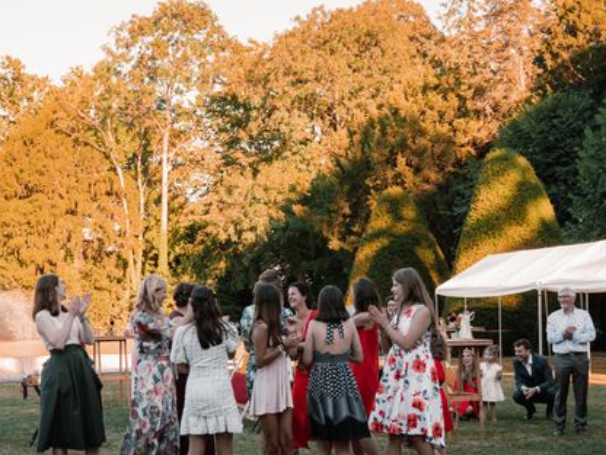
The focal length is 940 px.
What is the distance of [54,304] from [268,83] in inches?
1476

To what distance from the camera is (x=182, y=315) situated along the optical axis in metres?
9.16

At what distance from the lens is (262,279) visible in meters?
8.43

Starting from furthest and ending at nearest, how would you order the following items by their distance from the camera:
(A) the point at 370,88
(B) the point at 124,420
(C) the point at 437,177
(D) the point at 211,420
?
1. (A) the point at 370,88
2. (C) the point at 437,177
3. (B) the point at 124,420
4. (D) the point at 211,420

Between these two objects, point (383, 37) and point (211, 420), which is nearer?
point (211, 420)

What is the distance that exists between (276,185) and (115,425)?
1156 inches

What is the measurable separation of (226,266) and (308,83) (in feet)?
31.6

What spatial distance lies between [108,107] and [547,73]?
20643 millimetres

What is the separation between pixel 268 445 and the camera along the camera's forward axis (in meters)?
7.64

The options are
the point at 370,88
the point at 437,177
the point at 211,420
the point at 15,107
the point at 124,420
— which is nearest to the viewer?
the point at 211,420

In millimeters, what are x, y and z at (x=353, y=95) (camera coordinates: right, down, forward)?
(2482, -6532, 46809)

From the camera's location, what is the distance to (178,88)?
45.8m

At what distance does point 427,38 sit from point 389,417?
44.5m

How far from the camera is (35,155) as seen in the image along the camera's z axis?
4875cm

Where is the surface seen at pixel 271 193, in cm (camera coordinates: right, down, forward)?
(-145, -158, 4335)

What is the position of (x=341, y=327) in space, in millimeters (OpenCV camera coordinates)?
(326, 843, 7894)

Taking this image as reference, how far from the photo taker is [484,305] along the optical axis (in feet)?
95.6

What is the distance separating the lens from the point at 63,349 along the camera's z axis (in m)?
8.50

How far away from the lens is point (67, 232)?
4841 cm

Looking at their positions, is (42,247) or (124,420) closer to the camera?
(124,420)

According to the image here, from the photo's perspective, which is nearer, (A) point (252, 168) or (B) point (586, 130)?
(B) point (586, 130)

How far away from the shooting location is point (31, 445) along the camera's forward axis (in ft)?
40.1

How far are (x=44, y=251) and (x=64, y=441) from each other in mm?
41053
